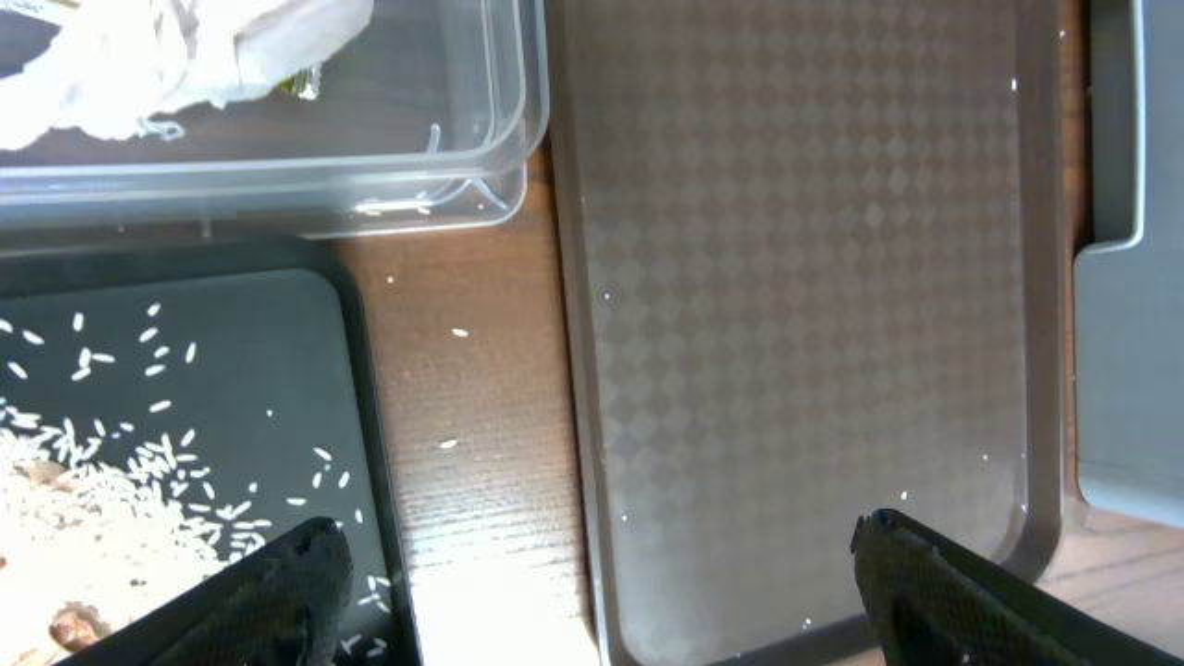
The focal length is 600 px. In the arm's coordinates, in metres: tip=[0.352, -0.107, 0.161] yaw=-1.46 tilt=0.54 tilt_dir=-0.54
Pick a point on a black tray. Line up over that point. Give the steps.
Black tray: at (269, 394)
Going straight down, the gripper lands at: (459, 399)
Error right in the picture ≈ -0.071 m
Error up in the picture ≈ 0.005 m
Picture right, in the arm's axes = (cos(yaw), sin(yaw)) = (cos(-1.46), sin(-1.46)) = (0.111, -0.994)
Picture up, in the arm's axes = (-sin(yaw), cos(yaw)) = (0.994, 0.111)
Move = error right * picture right + error up * picture up = -0.071 * (0.111, -0.994) + 0.005 * (0.994, 0.111) = (-0.003, 0.071) m
Goal = tip + move = (0.352, -0.107) + (-0.003, 0.071) = (0.349, -0.036) m
Distance to move = sqrt((-0.003)^2 + 0.071^2) = 0.071 m
Lined up to begin with (within 0.02 m)? 0.071 >= 0.02, so no
